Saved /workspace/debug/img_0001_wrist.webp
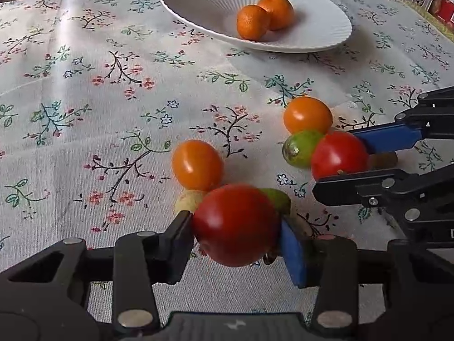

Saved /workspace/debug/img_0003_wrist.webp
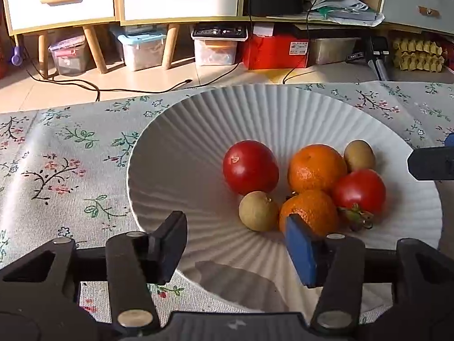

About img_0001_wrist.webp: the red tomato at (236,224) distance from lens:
13.8 centimetres
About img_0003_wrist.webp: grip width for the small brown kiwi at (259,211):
2.4 centimetres
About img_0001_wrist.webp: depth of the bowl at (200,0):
35.7 centimetres
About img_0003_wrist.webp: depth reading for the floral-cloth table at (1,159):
25.1 centimetres
